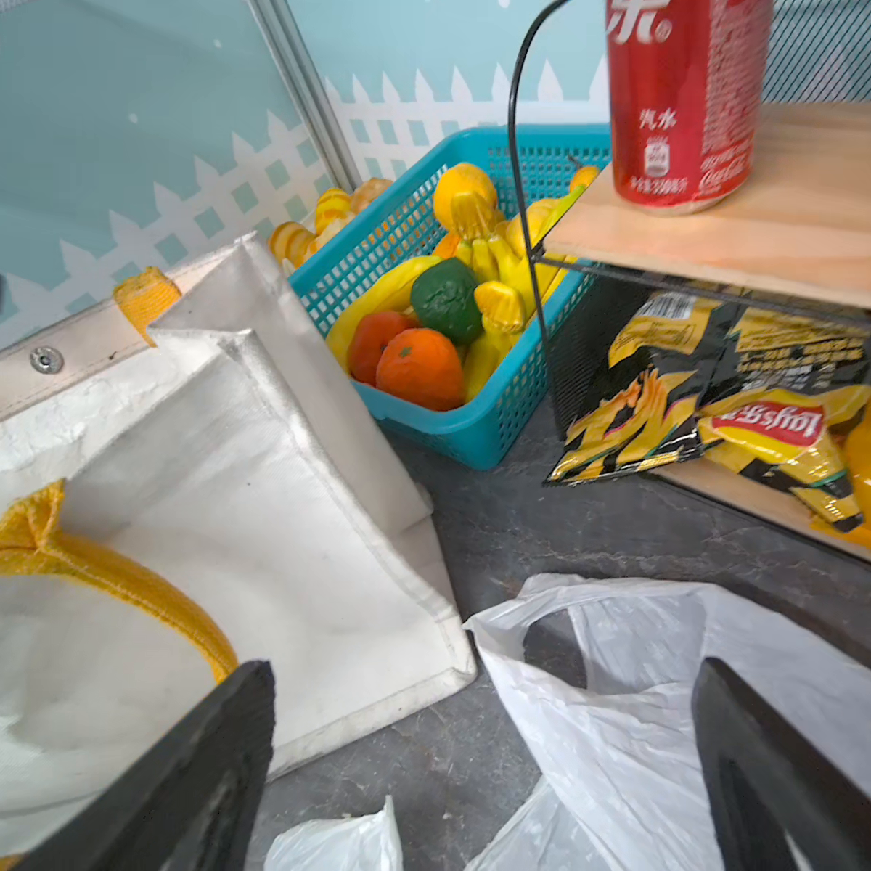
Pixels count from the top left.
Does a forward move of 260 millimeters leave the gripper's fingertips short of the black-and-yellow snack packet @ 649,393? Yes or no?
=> no
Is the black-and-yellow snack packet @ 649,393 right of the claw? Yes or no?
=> yes
